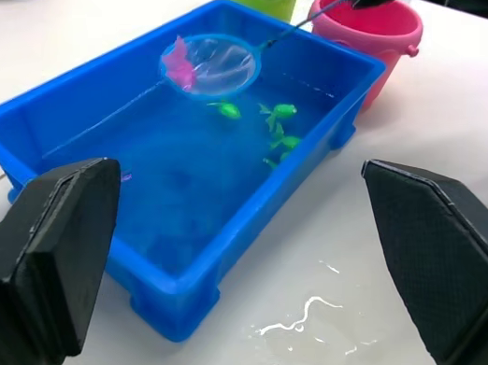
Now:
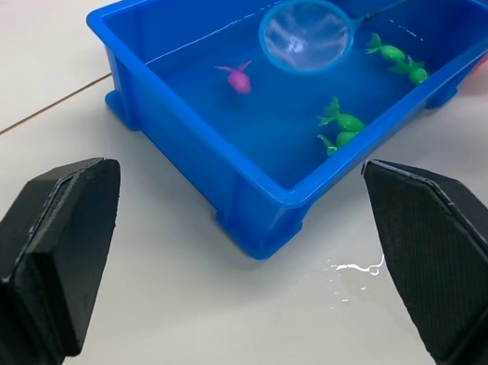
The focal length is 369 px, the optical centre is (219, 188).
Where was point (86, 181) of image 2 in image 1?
on the gripper
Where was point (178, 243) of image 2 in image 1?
hidden
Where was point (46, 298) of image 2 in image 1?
on the gripper
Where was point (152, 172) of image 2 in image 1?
hidden
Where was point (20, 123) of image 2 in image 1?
out of view
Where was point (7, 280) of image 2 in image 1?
on the gripper
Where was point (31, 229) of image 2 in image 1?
on the gripper
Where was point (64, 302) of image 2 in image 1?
on the gripper
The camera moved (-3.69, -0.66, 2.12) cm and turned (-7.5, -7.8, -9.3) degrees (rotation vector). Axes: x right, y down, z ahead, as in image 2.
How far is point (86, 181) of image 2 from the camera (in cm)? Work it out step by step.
Match in image 1: it moves with the camera, so can't triangulate
Estimated depth ≈ 7.3 cm
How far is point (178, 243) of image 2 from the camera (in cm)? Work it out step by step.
Match in image 1: hidden, so can't triangulate
Estimated depth ≈ 24.1 cm
